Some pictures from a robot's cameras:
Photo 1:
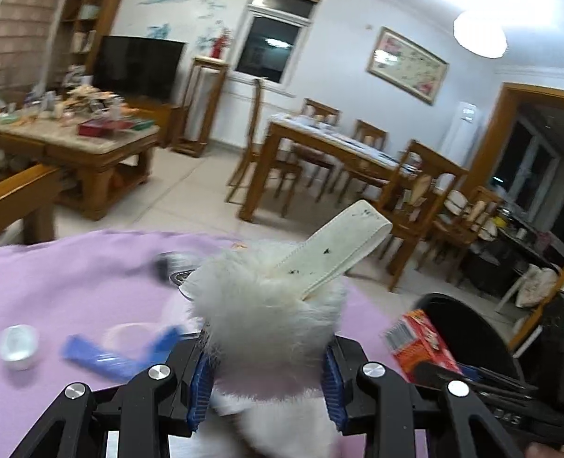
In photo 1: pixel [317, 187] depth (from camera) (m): 3.34
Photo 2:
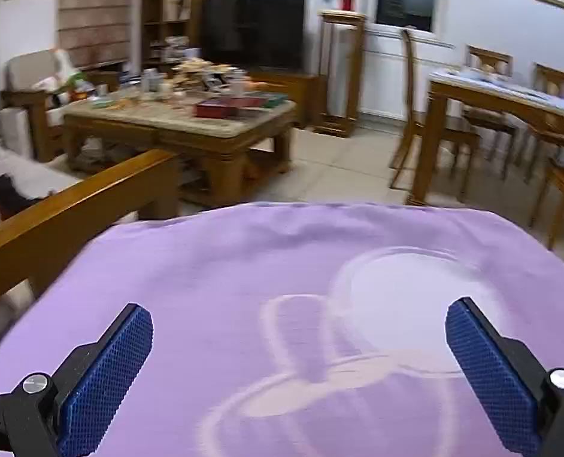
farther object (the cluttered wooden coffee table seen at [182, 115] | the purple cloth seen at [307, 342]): cluttered wooden coffee table
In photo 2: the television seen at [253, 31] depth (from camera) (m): 3.18
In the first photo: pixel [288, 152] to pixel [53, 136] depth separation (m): 1.42
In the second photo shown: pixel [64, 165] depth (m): 2.34
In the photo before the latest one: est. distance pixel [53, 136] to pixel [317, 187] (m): 2.73
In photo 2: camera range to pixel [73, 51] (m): 3.03
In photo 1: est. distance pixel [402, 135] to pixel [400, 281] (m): 2.02
